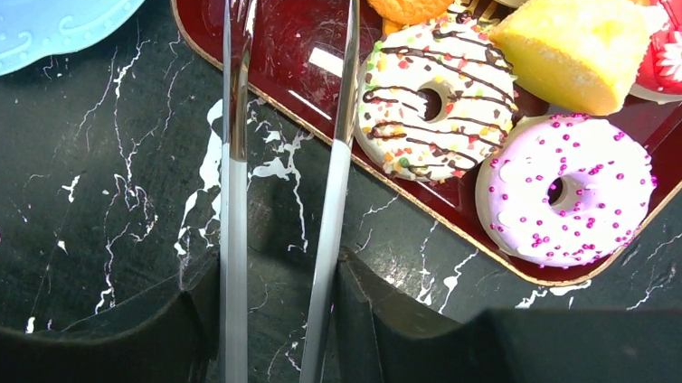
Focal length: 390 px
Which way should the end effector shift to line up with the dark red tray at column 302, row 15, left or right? My answer: right.
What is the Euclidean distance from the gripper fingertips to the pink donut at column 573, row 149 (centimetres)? My estimate: 12.7 cm.
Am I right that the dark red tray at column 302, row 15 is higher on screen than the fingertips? Yes.
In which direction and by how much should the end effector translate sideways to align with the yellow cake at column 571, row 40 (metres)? Should be 0.102 m to the right.
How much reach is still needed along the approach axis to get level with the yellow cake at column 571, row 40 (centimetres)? 4.6 cm forward.
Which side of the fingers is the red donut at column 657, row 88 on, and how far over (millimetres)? About 157 mm to the right, I think.
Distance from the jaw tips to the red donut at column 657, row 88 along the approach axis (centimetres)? About 5.7 cm, forward only.
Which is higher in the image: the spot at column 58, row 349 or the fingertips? In the image, the fingertips appear higher than the spot at column 58, row 349.
